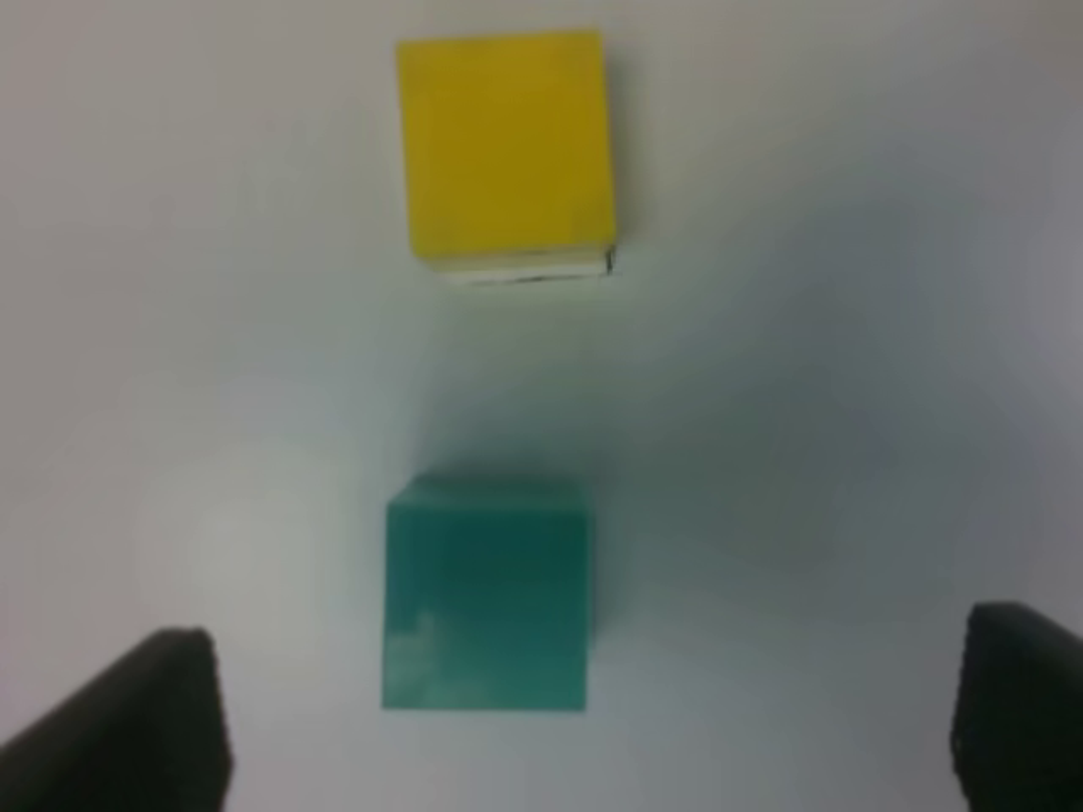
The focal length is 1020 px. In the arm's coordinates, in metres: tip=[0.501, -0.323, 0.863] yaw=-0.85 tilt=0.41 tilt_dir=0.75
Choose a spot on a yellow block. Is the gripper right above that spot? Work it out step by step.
Yellow block: at (505, 149)
Going straight down, the gripper lands at: (566, 579)
Gap right in the image ≈ -0.011 m
Gap up in the image ≈ 0.081 m
Image right, in the arm's axes = (cos(yaw), sin(yaw)) = (cos(-0.85), sin(-0.85)) = (0.660, -0.751)
Image up, in the arm's axes = (-sin(yaw), cos(yaw)) = (0.751, 0.660)
Move = gap right · image right + gap up · image up = -0.011 · (0.660, -0.751) + 0.081 · (0.751, 0.660) = (0.054, 0.062) m
New position = tip + move = (0.501, -0.323) + (0.054, 0.062) = (0.555, -0.261) m
Distance to move = √(0.054² + 0.062²) = 0.082 m
Lined up (within 0.02 m)? 0.082 ≥ 0.02, so no
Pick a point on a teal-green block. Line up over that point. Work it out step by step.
Teal-green block: at (484, 591)
Going straight down, the gripper lands at: (566, 579)
Gap right in the image ≈ -0.016 m
Gap up in the image ≈ -0.001 m
Image right, in the arm's axes = (cos(yaw), sin(yaw)) = (cos(-0.85), sin(-0.85)) = (0.660, -0.751)
Image up, in the arm's axes = (-sin(yaw), cos(yaw)) = (0.751, 0.660)
Move = gap right · image right + gap up · image up = -0.016 · (0.660, -0.751) + (-0.001) · (0.751, 0.660) = (-0.011, 0.011) m
New position = tip + move = (0.501, -0.323) + (-0.011, 0.011) = (0.490, -0.312) m
Distance to move = √((-0.011)² + 0.011²) = 0.016 m
Lined up to begin with (within 0.02 m)? 0.016 < 0.02, so yes
